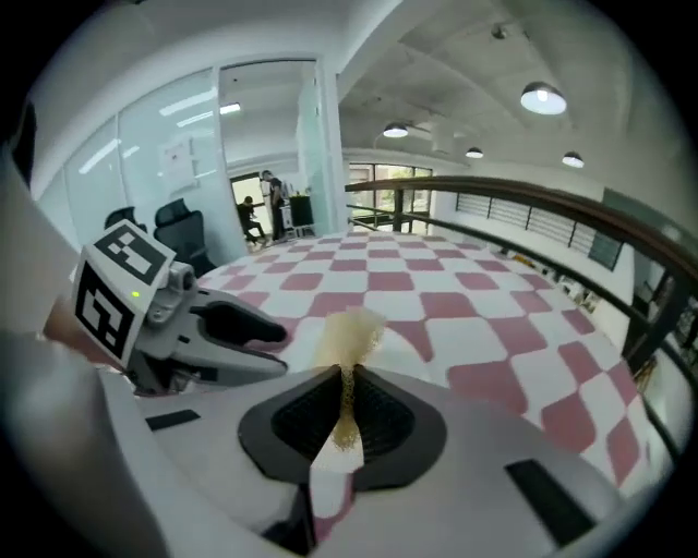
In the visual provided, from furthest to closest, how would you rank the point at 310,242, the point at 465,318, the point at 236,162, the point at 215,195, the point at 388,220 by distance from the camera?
the point at 388,220 > the point at 236,162 > the point at 215,195 > the point at 310,242 > the point at 465,318

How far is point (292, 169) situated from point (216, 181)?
95.12 inches

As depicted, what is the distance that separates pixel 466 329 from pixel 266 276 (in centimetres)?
40.6

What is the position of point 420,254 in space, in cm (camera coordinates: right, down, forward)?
(18.0, -7.0, 40.0)

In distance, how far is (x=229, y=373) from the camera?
4.01 inches

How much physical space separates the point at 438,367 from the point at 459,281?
0.198m

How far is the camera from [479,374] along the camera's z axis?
130mm

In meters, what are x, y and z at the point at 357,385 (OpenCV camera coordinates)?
(0.004, 0.068, 0.096)

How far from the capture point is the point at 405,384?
7.8 centimetres

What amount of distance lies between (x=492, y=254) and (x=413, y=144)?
15.078 ft

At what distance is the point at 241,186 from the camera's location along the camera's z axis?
290.7cm

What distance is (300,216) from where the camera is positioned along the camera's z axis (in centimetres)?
228.5

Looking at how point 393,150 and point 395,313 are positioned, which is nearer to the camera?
point 395,313

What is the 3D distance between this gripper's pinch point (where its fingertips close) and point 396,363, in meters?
0.078

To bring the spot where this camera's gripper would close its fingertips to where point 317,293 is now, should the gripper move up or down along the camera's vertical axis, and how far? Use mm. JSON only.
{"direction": "up", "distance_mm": 32}

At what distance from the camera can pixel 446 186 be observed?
2.083 feet

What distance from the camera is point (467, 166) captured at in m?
4.027

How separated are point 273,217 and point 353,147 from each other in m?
2.420

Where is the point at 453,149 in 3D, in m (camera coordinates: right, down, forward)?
(2.536, -3.269, 2.987)

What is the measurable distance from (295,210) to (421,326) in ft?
8.270

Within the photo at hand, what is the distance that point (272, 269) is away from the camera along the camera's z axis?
0.398m

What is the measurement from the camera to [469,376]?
5.15 inches

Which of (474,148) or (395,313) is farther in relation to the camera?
(474,148)

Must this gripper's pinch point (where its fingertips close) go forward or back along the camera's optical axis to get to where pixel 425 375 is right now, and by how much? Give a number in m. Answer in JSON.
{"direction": "forward", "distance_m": 0.031}

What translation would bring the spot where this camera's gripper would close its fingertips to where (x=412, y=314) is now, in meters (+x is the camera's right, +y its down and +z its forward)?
(0.095, -0.007, 0.114)

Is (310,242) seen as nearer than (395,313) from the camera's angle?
No

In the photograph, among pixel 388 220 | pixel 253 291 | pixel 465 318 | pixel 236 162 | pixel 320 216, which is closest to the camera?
pixel 465 318
